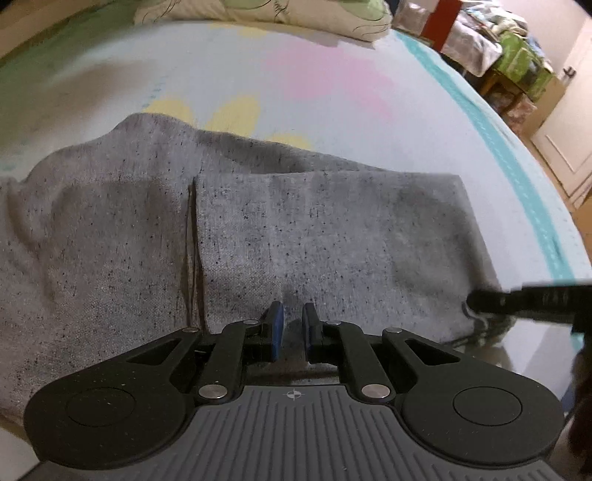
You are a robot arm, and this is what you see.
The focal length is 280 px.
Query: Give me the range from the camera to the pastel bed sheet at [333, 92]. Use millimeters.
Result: 327 millimeters
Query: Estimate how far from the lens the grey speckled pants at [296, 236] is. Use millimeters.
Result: 179 millimeters
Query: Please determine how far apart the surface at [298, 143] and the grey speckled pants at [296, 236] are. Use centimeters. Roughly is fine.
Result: 11 centimeters
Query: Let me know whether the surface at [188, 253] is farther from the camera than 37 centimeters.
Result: Nope
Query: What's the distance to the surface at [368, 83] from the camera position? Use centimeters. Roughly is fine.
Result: 38 centimeters
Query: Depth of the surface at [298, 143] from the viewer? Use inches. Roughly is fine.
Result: 10 inches
